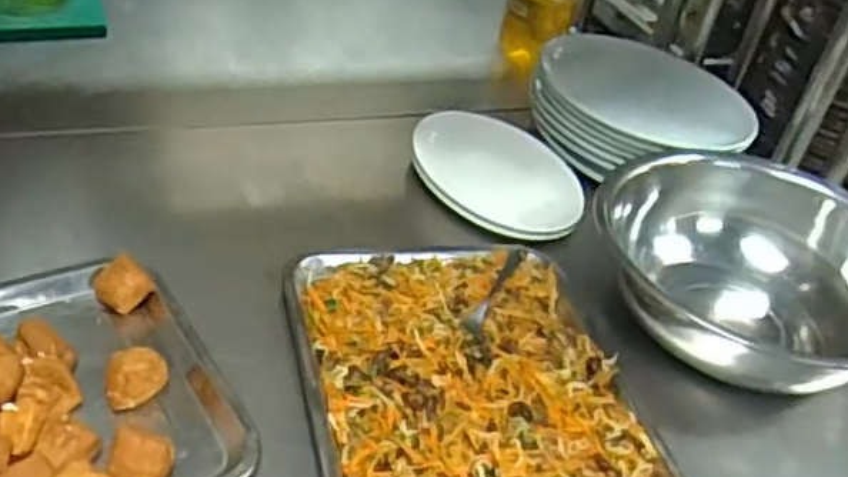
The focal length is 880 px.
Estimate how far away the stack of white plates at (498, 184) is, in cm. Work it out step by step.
Opposite edges: (412, 131), (582, 217)
Physical span ≈ 23.8 cm
Span in pixels = √((582 - 412)² + (217 - 131)²) = 191 px
Depth = focal length × physical span / span in pixels = 880 × 23.8 / 191 = 109.7 cm
